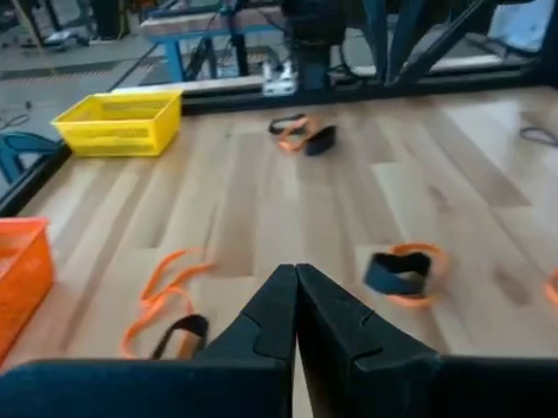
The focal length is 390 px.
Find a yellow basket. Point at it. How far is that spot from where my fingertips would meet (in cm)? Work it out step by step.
Where the fingertips would meet: pixel (298, 283), depth ≈ 11.0 cm
Yellow basket: pixel (122, 124), depth ≈ 49.2 cm
Ahead = object depth − fingertip depth = 49.2 − 11.0 = 38.2 cm
Right of the fingertips ≈ -19.1 cm
Down from the fingertips ≈ -13.7 cm
Distance = √(ahead² + right² + down²) = √(38.2² + (-19.1)² + (-13.7)²) = 44.9 cm
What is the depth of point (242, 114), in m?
0.613
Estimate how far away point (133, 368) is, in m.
0.034
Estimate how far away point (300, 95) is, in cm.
60.9
